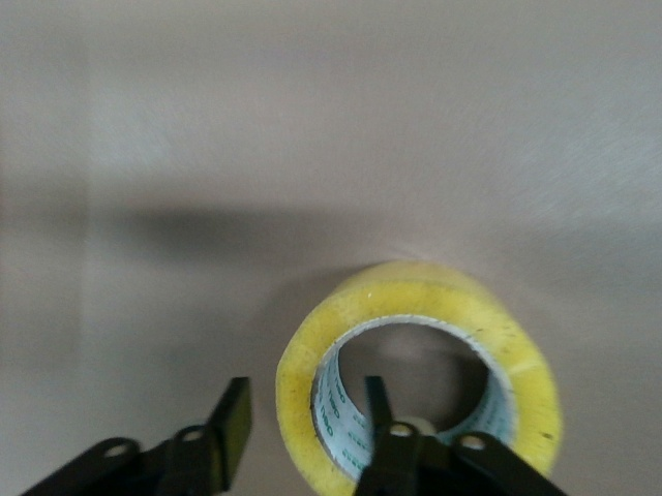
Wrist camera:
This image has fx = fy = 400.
Question: to point at the tape at (414, 310) how must the gripper move in left right and up down
Answer: 42 millimeters to the right; 37 millimeters up

Question: how far away is the tape at (414, 310) from the camera in this shot
Answer: 155 millimeters

